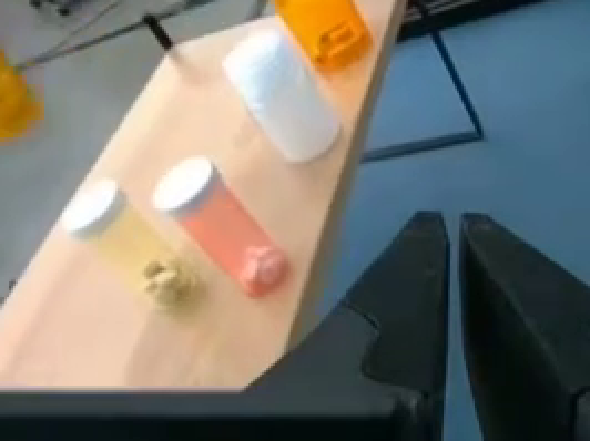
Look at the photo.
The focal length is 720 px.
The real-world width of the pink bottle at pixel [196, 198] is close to 2.3 centimetres.
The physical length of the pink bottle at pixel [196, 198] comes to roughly 6.7 centimetres.
